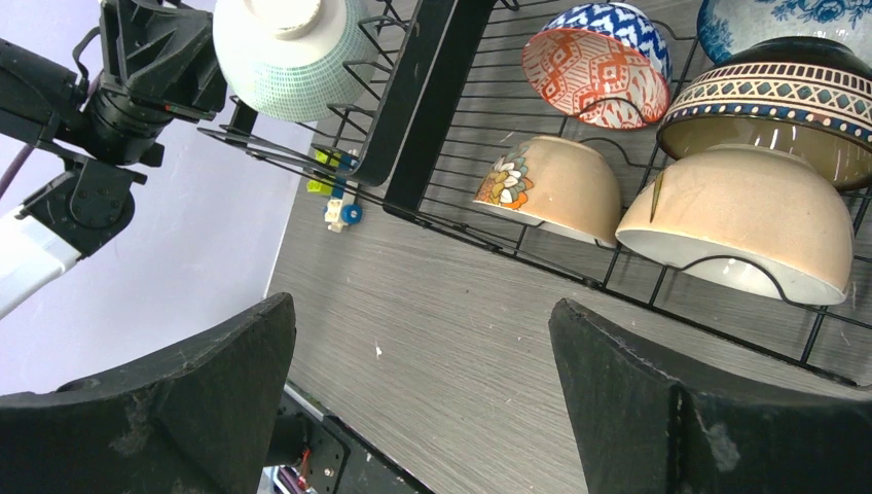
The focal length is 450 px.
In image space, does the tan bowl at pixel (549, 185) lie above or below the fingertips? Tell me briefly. The tan bowl at pixel (549, 185) appears above the fingertips in the shot.
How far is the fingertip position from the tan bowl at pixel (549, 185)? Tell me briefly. Around 179 millimetres, I'd say.
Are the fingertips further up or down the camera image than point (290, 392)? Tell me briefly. The fingertips are further up in the camera image.
